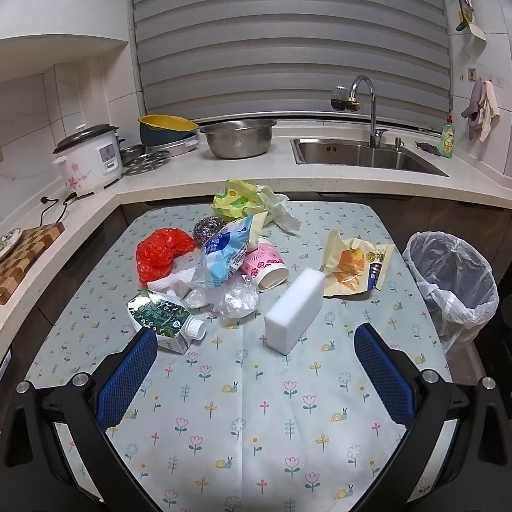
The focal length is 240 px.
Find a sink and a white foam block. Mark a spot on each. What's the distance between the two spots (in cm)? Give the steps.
Sink: pixel (363, 157), depth: about 97.0 cm
White foam block: pixel (294, 309), depth: about 27.0 cm
Offset across the image: about 68.9 cm
Depth offset = 97.0 - 27.0 = 70.0 cm
Straight-line distance = sqrt(offset across the image^2 + depth offset^2) = sqrt(68.9^2 + 70.0^2) = 98.2 cm
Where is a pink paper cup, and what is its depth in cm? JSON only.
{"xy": [266, 268], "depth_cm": 37.1}
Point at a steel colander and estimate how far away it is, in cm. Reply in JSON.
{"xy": [238, 138], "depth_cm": 72.1}
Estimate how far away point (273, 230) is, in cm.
52.9
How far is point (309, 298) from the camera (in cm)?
28.7
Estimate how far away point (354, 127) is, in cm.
98.4
